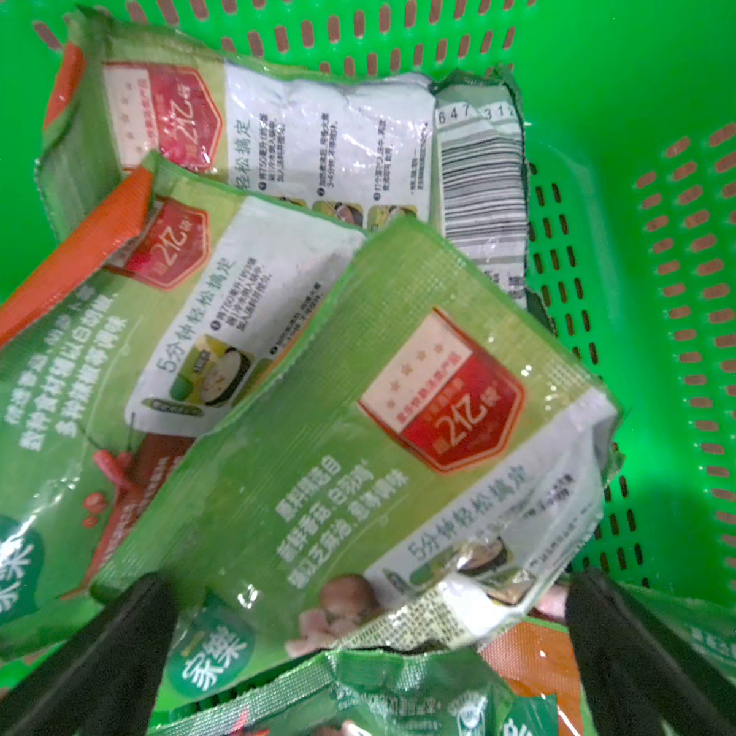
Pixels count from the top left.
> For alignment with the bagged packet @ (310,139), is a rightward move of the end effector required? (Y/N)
N.
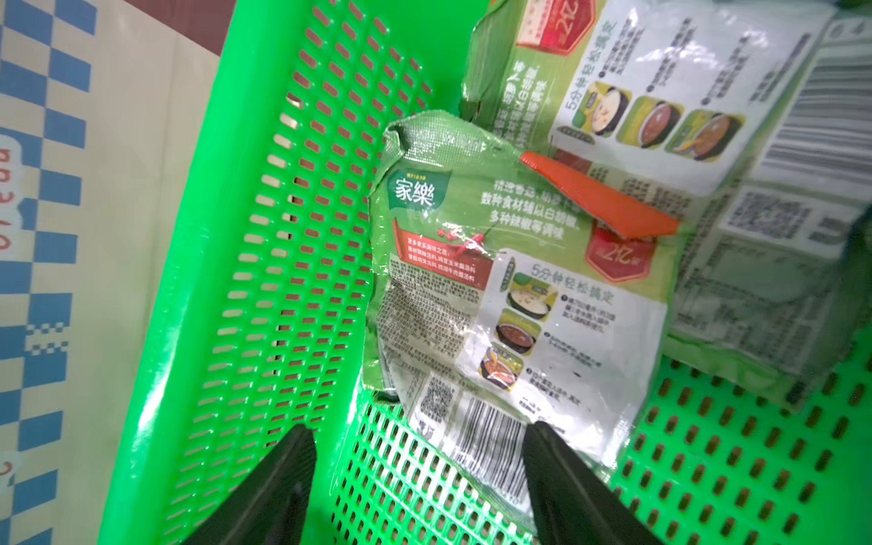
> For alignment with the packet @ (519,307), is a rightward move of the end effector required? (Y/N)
Y.
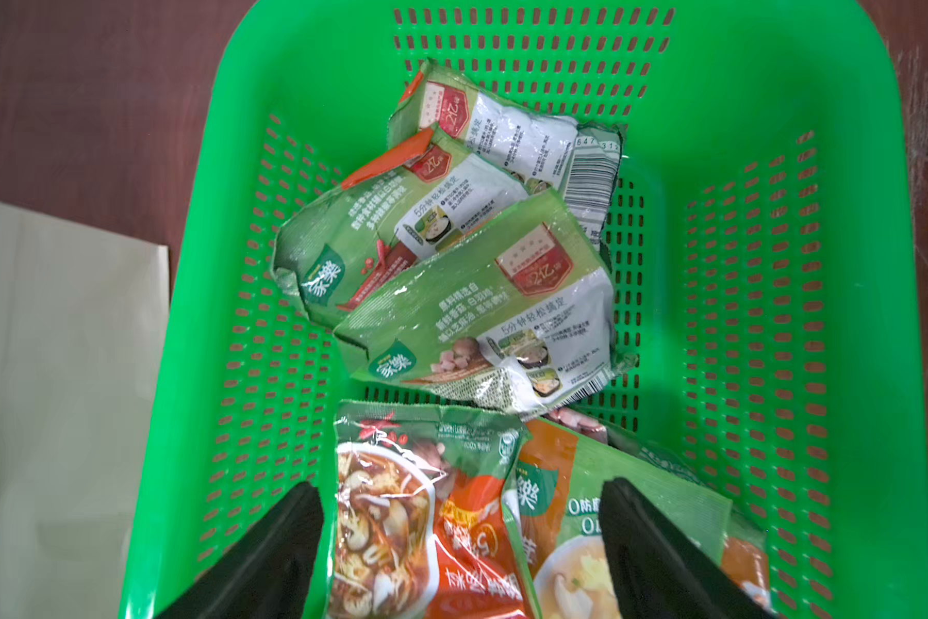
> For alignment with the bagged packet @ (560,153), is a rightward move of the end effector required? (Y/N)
Y.
